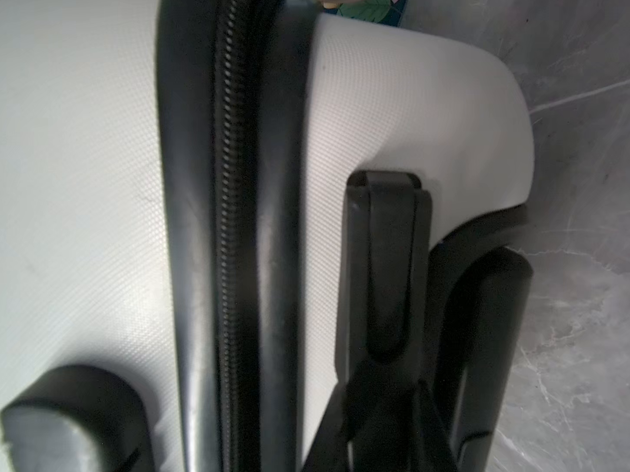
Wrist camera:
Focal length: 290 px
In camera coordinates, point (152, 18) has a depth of 8 centimeters.
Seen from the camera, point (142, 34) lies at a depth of 9 centimeters.
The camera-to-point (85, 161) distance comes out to 9 centimeters.
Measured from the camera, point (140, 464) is 11 centimeters away.
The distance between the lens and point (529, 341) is 23 centimeters.
